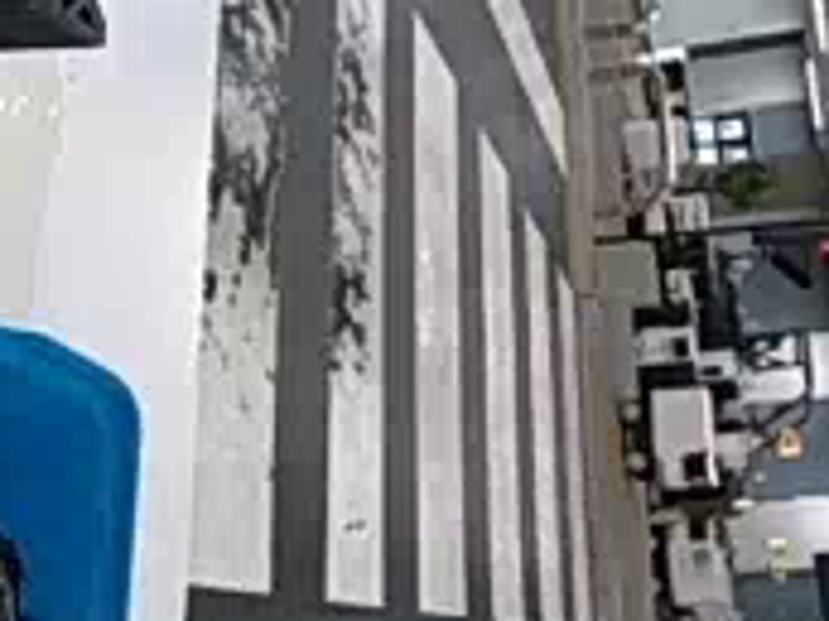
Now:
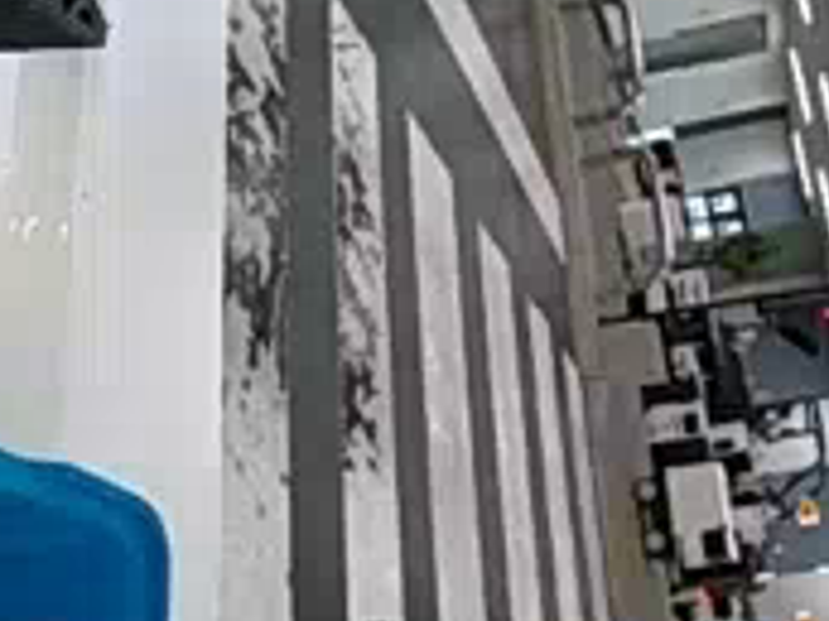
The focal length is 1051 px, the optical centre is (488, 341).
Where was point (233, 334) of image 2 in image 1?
[226, 229]
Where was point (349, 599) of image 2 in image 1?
[330, 498]
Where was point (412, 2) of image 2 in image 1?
out of view
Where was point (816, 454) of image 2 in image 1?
[803, 387]
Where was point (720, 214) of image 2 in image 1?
[726, 140]
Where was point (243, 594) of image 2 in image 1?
[225, 485]
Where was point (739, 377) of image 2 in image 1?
[732, 306]
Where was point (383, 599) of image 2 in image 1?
[363, 501]
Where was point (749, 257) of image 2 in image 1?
[751, 186]
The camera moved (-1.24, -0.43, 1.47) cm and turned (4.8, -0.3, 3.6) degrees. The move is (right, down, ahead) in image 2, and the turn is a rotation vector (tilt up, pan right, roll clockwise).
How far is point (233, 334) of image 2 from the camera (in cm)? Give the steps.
Same point in image 1: (226, 229)
Lens distortion: small
Corrected for the turn = (226, 229) rotated by (-4.8, 0.3, -3.6) degrees = (229, 334)
Shift in x = 229 - 233 = -4 px, too small to triangulate
Depth by eye ≈ 233.8 cm
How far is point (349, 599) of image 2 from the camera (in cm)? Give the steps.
Same point in image 1: (330, 498)
Lens distortion: small
Corrected for the turn = (330, 498) rotated by (-4.8, 0.3, -3.6) degrees = (346, 599)
Shift in x = 346 - 349 = -3 px, too small to triangulate
Depth by eye ≈ 269.0 cm
